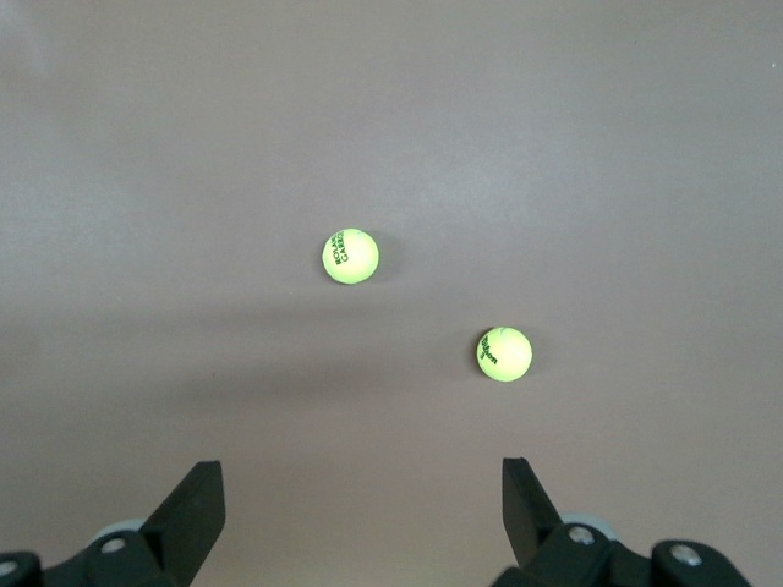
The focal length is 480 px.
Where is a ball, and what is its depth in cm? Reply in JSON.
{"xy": [349, 256], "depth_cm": 55.7}
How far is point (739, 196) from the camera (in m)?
0.61
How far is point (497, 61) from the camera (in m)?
0.59
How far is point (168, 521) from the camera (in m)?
0.11
